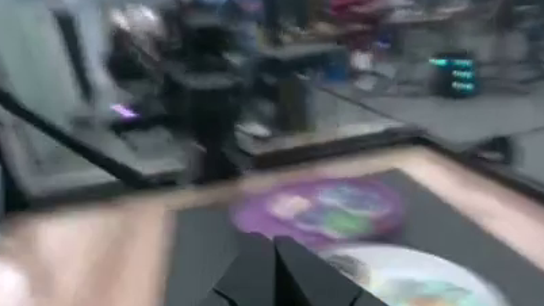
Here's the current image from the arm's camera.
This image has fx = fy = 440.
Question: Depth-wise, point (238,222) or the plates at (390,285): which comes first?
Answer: The plates at (390,285).

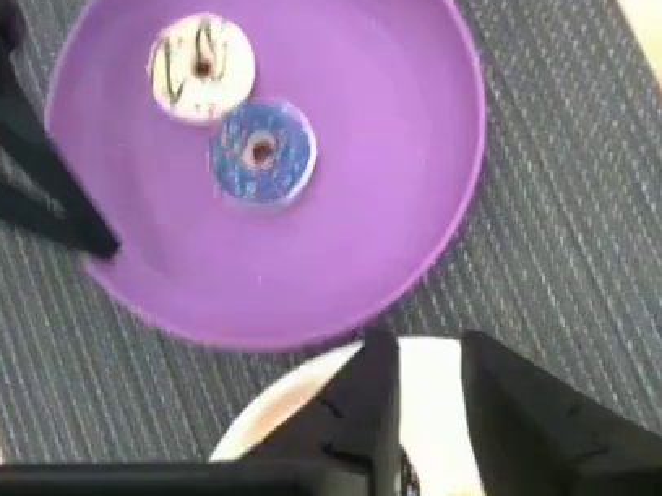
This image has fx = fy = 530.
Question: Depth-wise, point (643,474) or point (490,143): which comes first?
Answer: Point (643,474).

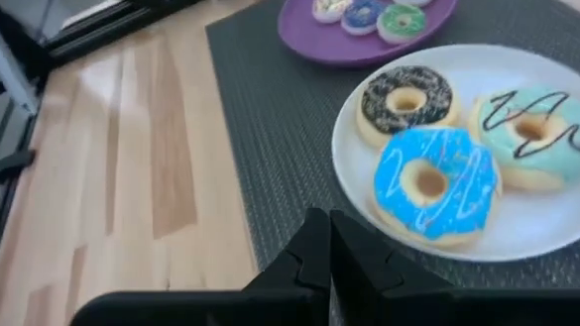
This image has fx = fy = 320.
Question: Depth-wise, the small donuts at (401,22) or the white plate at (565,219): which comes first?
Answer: The white plate.

